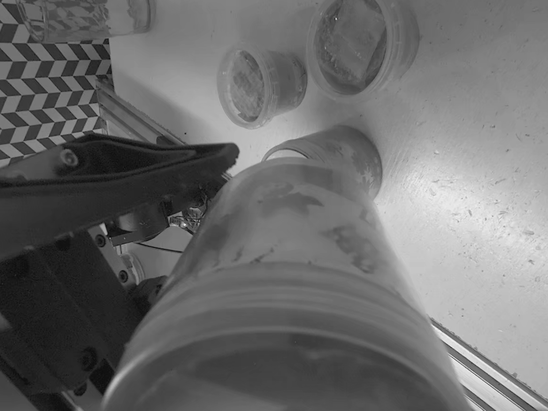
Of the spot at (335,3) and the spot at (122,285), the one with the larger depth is the spot at (335,3).
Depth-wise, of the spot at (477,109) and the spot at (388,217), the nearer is the spot at (477,109).
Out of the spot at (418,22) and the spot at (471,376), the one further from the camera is the spot at (471,376).
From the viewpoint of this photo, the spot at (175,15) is 0.403 m away.
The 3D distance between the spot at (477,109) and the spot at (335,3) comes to 0.124 m.
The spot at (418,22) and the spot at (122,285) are 0.262 m apart.
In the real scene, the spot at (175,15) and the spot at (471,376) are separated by 0.493 m, point to point.
